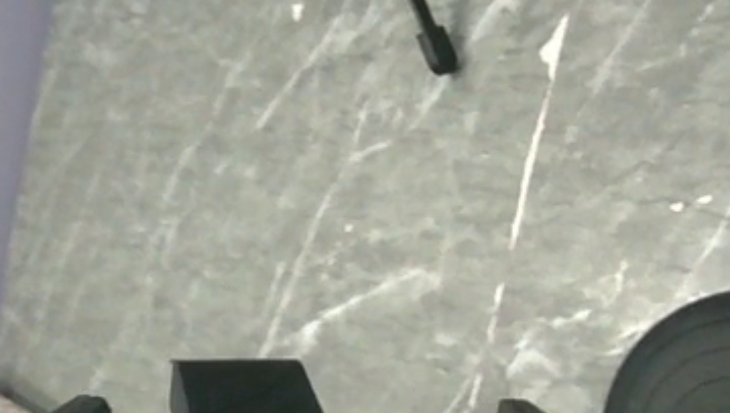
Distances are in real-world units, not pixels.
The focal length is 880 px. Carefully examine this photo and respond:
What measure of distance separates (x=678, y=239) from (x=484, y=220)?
0.09 meters

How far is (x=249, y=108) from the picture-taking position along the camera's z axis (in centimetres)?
52.9

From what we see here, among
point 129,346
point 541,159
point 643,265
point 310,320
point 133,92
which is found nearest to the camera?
point 643,265

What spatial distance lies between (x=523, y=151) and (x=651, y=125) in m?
0.06

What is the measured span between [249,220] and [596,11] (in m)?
0.23

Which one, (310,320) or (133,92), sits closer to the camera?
(310,320)

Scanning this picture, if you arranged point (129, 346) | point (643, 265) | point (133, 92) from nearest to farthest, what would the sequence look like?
point (643, 265) → point (129, 346) → point (133, 92)

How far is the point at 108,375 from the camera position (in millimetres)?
600

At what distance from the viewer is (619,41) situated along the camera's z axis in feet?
1.19

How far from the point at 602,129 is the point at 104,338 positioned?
396 millimetres

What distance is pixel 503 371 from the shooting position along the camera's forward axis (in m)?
0.38

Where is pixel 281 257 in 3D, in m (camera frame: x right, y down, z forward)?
(-0.047, 0.029, 0.489)

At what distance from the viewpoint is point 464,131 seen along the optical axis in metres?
0.41

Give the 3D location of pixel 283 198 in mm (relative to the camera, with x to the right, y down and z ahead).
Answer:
(-46, -4, 495)

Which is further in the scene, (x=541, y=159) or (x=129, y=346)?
(x=129, y=346)

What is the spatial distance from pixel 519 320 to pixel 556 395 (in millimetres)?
36

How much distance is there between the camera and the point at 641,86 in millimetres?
353

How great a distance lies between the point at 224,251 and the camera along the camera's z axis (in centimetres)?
52.7

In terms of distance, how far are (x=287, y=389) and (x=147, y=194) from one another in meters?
0.45

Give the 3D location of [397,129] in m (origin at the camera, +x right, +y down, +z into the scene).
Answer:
(0.015, -0.037, 0.441)

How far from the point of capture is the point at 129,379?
582 mm

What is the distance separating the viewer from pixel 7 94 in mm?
765
